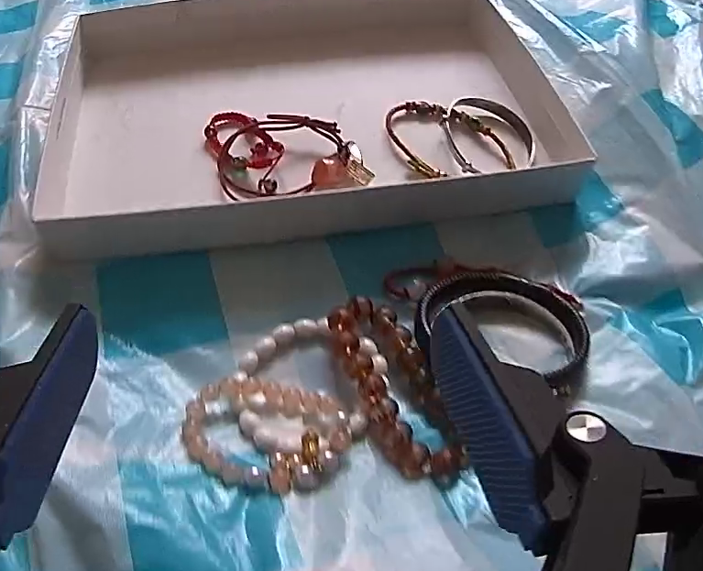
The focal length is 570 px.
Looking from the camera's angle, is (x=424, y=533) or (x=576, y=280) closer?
(x=424, y=533)

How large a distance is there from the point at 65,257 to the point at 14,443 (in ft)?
0.666

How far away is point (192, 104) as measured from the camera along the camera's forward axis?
1.057 ft

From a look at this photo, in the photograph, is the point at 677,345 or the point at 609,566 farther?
the point at 677,345

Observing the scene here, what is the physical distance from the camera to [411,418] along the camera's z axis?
22.6cm

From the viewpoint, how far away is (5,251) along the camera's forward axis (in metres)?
0.244

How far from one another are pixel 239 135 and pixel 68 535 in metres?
0.224

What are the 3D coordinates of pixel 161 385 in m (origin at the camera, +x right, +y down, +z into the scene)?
(-0.077, 0.044, 0.224)

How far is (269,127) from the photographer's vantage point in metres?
0.306

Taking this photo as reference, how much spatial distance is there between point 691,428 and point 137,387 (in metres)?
0.232

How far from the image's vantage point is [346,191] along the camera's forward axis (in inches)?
9.93

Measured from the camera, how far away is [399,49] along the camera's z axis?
363mm

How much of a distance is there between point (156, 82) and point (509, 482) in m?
0.328

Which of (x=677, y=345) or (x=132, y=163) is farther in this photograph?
(x=132, y=163)

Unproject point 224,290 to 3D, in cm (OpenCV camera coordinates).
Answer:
(-5.8, 0.3, 25.6)

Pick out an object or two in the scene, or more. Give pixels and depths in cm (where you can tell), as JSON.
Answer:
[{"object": "white box", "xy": [563, 171], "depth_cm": 27.9}, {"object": "bead bracelets", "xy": [311, 405]}]

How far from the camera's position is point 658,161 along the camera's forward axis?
0.951 feet

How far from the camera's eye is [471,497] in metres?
0.200
